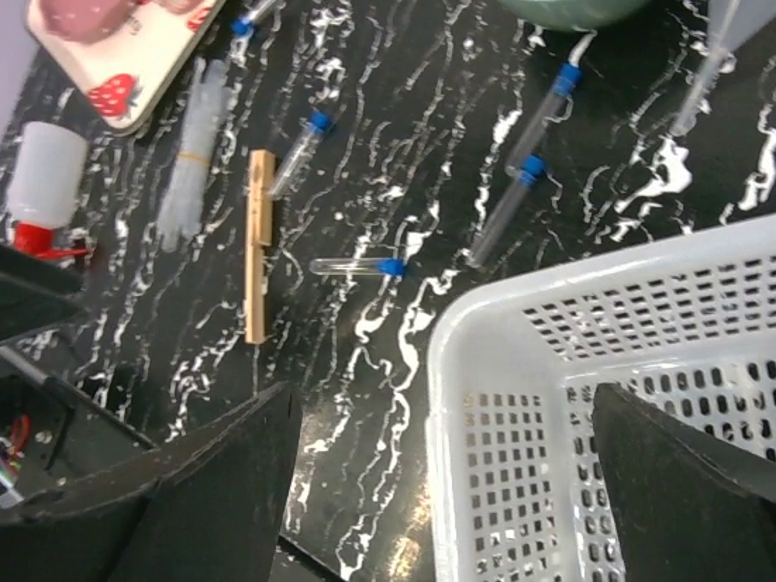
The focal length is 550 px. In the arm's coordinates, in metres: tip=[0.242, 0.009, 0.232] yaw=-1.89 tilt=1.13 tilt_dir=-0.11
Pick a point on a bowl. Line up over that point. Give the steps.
Bowl: pixel (554, 4)
Going straight down, the gripper lands at: (593, 422)
Gap right in the image ≈ 0.004 m
Gap up in the image ≈ 0.248 m
Image right, in the arm's axes = (cos(yaw), sin(yaw)) = (cos(-1.89), sin(-1.89)) = (-0.314, -0.949)
Image up, in the arm's axes = (-sin(yaw), cos(yaw)) = (0.949, -0.314)
Move = gap right * image right + gap up * image up = 0.004 * (-0.314, -0.949) + 0.248 * (0.949, -0.314) = (0.234, -0.082) m
Target = tip + move = (0.242, 0.009) + (0.234, -0.082) = (0.476, -0.073) m
Length of the move = sqrt(0.234^2 + (-0.082)^2) = 0.248 m
Lined up already (within 0.02 m)? 0.248 >= 0.02, so no
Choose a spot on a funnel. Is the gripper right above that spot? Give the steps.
Funnel: pixel (745, 7)
Going straight down, the gripper lands at: (593, 422)
Gap right in the image ≈ 0.110 m
Gap up in the image ≈ 0.240 m
Image right, in the arm's axes = (cos(yaw), sin(yaw)) = (cos(-1.89), sin(-1.89)) = (-0.314, -0.949)
Image up, in the arm's axes = (-sin(yaw), cos(yaw)) = (0.949, -0.314)
Move = gap right * image right + gap up * image up = 0.110 * (-0.314, -0.949) + 0.240 * (0.949, -0.314) = (0.193, -0.180) m
Target = tip + move = (0.242, 0.009) + (0.193, -0.180) = (0.435, -0.171) m
Length of the move = sqrt(0.193^2 + (-0.180)^2) = 0.264 m
Lined up (within 0.02 m)? 0.264 >= 0.02, so no
